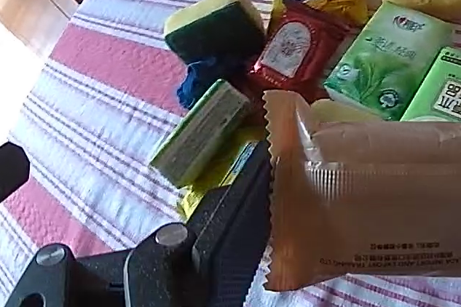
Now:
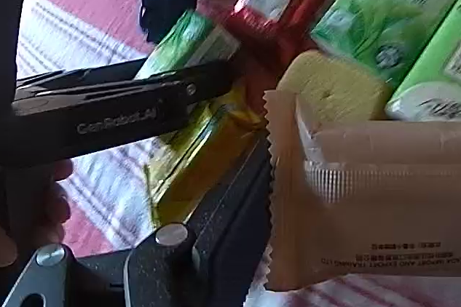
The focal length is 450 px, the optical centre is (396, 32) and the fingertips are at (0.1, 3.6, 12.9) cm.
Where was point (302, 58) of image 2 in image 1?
[316, 104]
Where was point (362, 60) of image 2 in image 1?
[367, 104]
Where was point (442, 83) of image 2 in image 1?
[433, 116]
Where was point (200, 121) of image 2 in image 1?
[228, 167]
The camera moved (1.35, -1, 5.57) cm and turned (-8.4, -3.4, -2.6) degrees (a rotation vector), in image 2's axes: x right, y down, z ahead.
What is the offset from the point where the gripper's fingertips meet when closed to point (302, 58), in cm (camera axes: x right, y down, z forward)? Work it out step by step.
Match in image 1: (316, 104)
Lens distortion: small
Without the rotation = (316, 104) rotated by (8.4, 3.4, 2.6) degrees = (342, 34)
Shift in x = 342 - 302 = 40 px
Pixels from centre = 342 - 396 = -54 px
Depth = (focal length * move right - pixels from centre * move ahead) / shift = (450 * 1.35 - (-54) * 5.57) / 40 = (607.5 - (-300.78)) / 40 = 908.28 / 40 = 22.7 cm
Right of the camera = (x - centre x) * depth / focal length = (302 - 396) * 22.7 / 450 = -4.7 cm
Down from the camera = (y - centre y) * depth / focal length = (58 - 32) * 22.7 / 450 = 1.3 cm
From the fingertips = (right, down, depth) - fingertips = (-4.7, 1.3, 22.7) - (0.1, 3.6, 12.9) = (-4.8, -2.3, 9.8) cm
Between the fingers? no
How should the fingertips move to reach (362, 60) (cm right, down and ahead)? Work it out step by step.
Match in image 1: (367, 104)
Lens distortion: small
Without the rotation = (367, 104) rotated by (8.4, 3.4, 2.6) degrees = (392, 37)
Shift in x = 392 - 362 = 30 px
Pixels from centre = 392 - 396 = -4 px
Depth = (focal length * move right - pixels from centre * move ahead) / shift = (450 * 1.35 - (-4) * 5.57) / 30 = (607.5 - (-22.28)) / 30 = 629.78 / 30 = 21.0 cm
Right of the camera = (x - centre x) * depth / focal length = (362 - 396) * 21.0 / 450 = -1.6 cm
Down from the camera = (y - centre y) * depth / focal length = (60 - 32) * 21.0 / 450 = 1.3 cm
From the fingertips = (right, down, depth) - fingertips = (-1.6, 1.3, 21.0) - (0.1, 3.6, 12.9) = (-1.7, -2.3, 8.1) cm
Between the fingers? no
